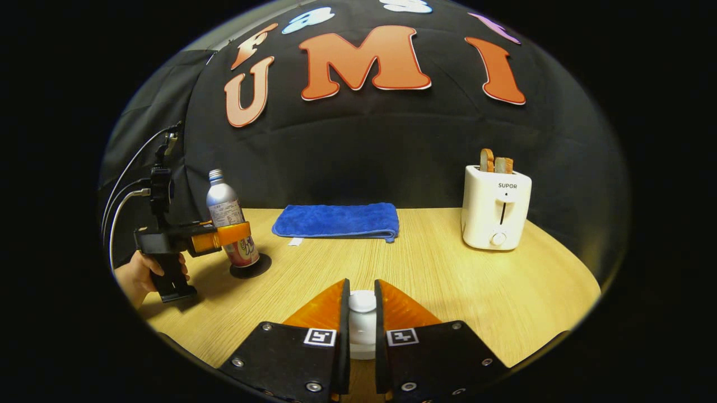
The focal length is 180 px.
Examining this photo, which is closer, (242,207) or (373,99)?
(373,99)

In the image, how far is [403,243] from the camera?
35.3 cm

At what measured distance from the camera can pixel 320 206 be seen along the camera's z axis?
53.6 centimetres

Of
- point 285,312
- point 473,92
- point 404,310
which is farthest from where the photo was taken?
point 473,92

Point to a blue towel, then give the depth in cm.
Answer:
[339,220], 45.3 cm

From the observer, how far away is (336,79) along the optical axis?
0.377 meters

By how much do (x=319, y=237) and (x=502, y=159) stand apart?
1.510 ft

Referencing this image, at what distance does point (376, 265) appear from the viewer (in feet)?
0.949

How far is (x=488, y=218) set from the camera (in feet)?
0.827

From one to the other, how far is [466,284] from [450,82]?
51.8cm

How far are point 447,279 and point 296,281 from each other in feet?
0.782

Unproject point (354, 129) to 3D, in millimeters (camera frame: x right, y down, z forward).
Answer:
(-14, -236, 443)

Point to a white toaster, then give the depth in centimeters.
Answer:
(496, 208), 23.8 centimeters

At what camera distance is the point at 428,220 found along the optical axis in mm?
444

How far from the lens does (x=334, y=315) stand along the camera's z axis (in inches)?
3.60

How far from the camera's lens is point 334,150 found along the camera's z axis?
1.582ft

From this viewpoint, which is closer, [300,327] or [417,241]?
[300,327]

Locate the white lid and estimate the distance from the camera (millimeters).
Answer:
[362,302], 115 millimeters

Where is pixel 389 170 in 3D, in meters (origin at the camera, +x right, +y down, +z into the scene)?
(0.081, -0.112, 0.482)

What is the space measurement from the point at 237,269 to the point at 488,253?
48.9 centimetres
